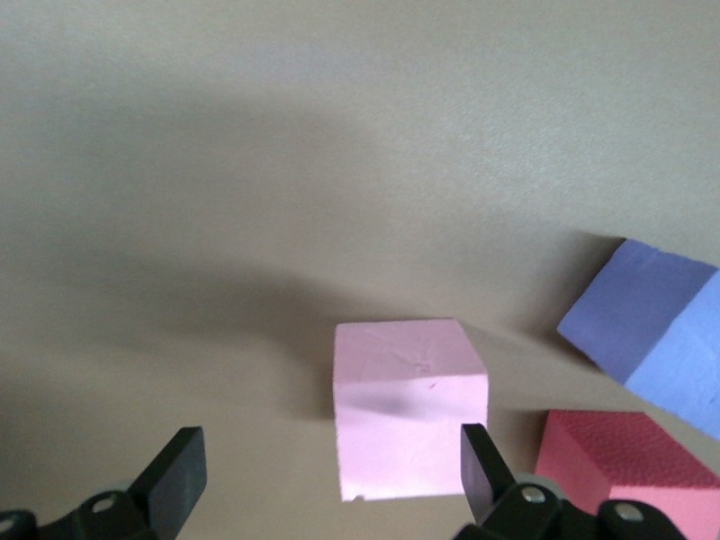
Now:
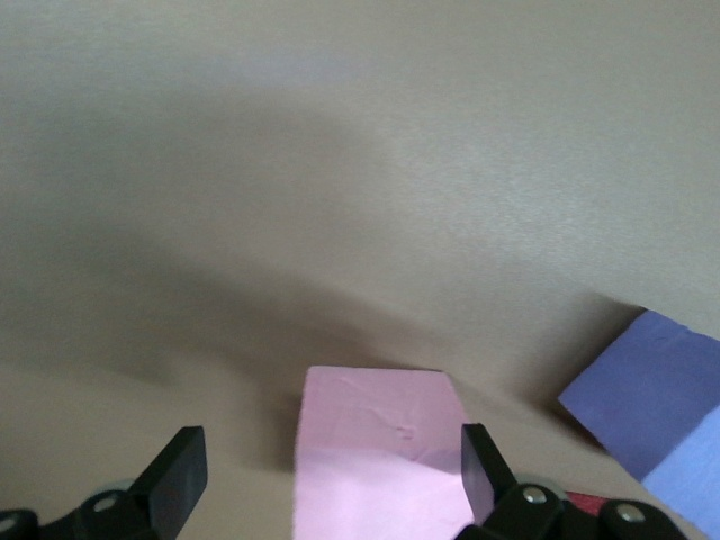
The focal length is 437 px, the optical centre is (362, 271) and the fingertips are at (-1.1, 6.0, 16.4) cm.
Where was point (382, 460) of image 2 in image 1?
[405, 388]
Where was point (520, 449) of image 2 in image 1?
[528, 377]
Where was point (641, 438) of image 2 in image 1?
[623, 349]
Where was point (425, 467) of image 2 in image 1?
[442, 391]
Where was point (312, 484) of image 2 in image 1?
[348, 413]
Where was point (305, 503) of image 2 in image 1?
[344, 431]
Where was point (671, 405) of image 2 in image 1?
[647, 319]
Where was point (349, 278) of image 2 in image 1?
[355, 249]
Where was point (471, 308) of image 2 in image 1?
[467, 260]
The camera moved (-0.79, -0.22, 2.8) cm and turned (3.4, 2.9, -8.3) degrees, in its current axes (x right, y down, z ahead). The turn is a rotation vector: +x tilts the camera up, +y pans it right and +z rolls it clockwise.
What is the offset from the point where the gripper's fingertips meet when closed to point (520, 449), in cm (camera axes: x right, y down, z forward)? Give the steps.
Match in image 1: (528, 377)
Lens distortion: small
With the camera's turn undone = (528, 377) rotated by (-3.4, -2.9, 8.3) degrees = (487, 424)
Shift in x = 487 − 520 = -33 px
Pixels from centre = 487 − 362 = 125 px
Depth = (focal length × move right − pixels from centre × move ahead) / shift = (437 × (-0.79) − 125 × 2.8) / (-33) = (-345.23 − 350) / (-33) = -695.23 / (-33) = 21.1 cm
Right of the camera = (x − centre x) × depth / focal length = (520 − 362) × 21.1 / 437 = 7.6 cm
Down from the camera = (y − centre y) × depth / focal length = (449 − 271) × 21.1 / 437 = 8.6 cm
Offset = (right, down, depth) − fingertips = (7.6, 8.6, 21.1) − (-1.1, 6.0, 16.4) = (8.7, 2.6, 4.7) cm
Between the fingers? no
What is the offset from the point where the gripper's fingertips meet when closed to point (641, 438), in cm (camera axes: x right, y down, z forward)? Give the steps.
Match in image 1: (623, 349)
Lens distortion: small
With the camera's turn undone = (623, 349) rotated by (-3.4, -2.9, 8.3) degrees = (582, 408)
Shift in x = 582 − 641 = -59 px
Pixels from centre = 582 − 362 = 220 px
Depth = (focal length × move right − pixels from centre × move ahead) / shift = (437 × (-0.79) − 220 × 2.8) / (-59) = (-345.23 − 616) / (-59) = -961.23 / (-59) = 16.3 cm
Right of the camera ≈ 10.6 cm
Down from the camera ≈ 6.3 cm
Offset = (right, down, depth) − fingertips = (10.6, 6.3, 16.3) − (-1.1, 6.0, 16.4) = (11.7, 0.3, -0.1) cm
Between the fingers? no
